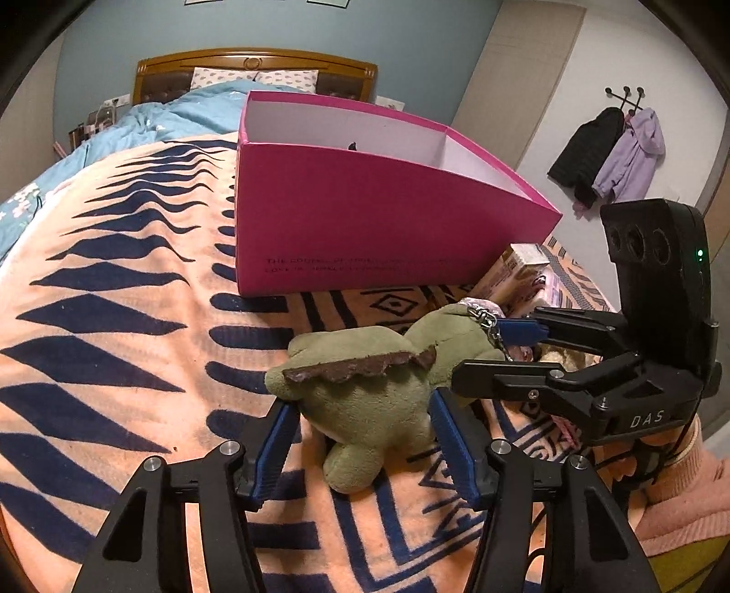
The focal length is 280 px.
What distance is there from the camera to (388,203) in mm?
140

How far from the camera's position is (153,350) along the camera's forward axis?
116 mm

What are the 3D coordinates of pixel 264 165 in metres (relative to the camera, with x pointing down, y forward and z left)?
(-0.069, 0.104, 0.044)

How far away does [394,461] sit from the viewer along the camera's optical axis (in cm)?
12.7

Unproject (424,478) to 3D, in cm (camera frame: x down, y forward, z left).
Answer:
(7.5, 12.4, -2.9)

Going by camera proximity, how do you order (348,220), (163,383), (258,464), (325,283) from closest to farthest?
1. (258,464)
2. (163,383)
3. (348,220)
4. (325,283)

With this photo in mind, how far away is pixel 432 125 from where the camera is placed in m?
0.311

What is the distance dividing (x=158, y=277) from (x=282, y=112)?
9.30 inches

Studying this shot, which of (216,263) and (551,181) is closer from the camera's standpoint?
(216,263)

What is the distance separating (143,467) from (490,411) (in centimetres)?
17.9

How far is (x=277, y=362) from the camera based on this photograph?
140 millimetres

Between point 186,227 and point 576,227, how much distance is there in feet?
5.470

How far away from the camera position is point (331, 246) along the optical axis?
154 millimetres

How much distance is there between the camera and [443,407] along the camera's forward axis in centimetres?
9.7

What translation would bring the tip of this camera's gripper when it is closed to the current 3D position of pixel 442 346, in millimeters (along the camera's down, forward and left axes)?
(-25, 0, -36)

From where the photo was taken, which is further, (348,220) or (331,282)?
(331,282)

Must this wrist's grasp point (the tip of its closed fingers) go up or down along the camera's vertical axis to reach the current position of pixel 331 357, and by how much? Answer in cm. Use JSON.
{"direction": "up", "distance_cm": 2.3}

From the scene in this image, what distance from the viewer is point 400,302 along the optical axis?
195 mm

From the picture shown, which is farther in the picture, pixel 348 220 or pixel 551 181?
pixel 551 181

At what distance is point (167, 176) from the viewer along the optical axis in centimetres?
23.0

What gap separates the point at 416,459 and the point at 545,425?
108 millimetres

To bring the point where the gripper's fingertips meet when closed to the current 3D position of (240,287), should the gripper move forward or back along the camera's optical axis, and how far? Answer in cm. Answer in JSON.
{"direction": "forward", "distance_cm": 2.7}

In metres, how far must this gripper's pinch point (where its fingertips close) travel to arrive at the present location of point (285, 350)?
0.050

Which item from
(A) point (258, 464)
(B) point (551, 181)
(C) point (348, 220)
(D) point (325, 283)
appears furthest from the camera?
(B) point (551, 181)

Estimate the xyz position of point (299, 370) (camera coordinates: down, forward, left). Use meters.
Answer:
(0.016, 0.097, 0.023)

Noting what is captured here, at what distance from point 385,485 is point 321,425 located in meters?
0.046

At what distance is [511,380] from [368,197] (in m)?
0.109
